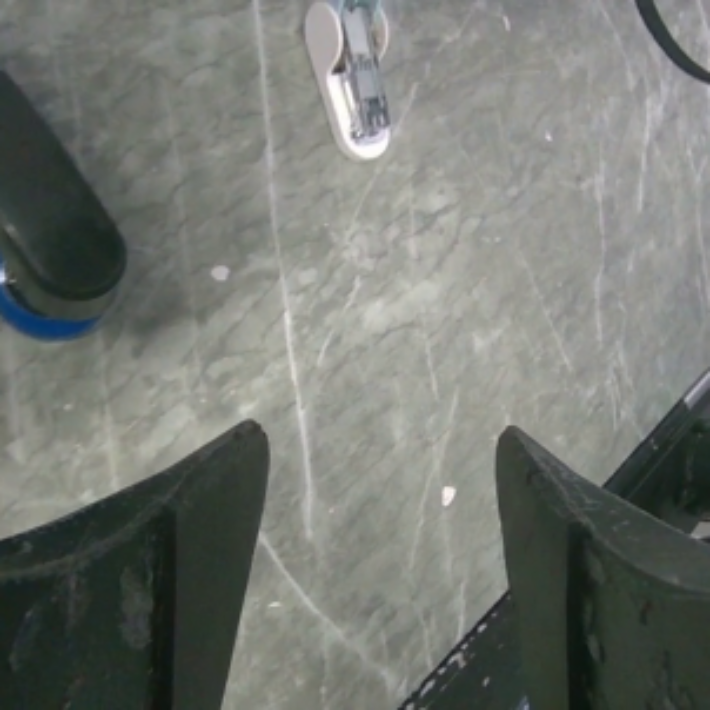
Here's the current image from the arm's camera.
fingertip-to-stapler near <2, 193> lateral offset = 0.098 m to the left
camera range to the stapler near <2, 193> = 0.163 m
